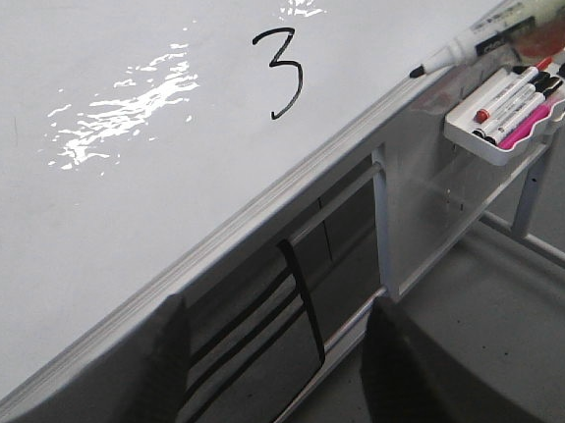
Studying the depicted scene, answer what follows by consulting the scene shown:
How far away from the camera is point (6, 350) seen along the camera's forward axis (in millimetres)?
292

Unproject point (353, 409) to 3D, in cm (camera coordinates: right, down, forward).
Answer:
(14.8, 41.4, 104.0)

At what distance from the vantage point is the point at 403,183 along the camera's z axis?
0.562 meters

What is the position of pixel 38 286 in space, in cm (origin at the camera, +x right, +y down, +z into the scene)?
(-14.7, 4.5, 29.6)

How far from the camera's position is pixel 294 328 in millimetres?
542

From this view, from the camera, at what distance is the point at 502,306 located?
1137 millimetres

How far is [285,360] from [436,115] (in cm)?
32.9

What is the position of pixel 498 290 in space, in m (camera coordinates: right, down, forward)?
(0.508, 0.184, 1.162)

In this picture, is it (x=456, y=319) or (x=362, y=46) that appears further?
(x=456, y=319)

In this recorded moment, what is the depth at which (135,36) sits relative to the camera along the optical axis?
30.8cm

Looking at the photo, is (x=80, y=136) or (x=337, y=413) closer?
(x=80, y=136)

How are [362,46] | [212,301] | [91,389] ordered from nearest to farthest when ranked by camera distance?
1. [91,389]
2. [362,46]
3. [212,301]

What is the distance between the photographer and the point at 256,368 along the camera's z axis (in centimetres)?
52.9

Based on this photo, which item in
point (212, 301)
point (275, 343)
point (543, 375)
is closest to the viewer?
point (212, 301)

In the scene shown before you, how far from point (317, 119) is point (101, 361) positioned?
312 millimetres

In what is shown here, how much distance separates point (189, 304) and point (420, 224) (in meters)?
0.414

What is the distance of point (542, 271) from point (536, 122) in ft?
2.426

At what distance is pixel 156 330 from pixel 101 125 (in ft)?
0.798

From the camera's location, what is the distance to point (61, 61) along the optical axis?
290mm

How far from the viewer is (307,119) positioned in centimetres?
36.8

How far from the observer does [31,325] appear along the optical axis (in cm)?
29.6

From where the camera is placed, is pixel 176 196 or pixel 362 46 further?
pixel 362 46

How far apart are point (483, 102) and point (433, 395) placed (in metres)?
0.565
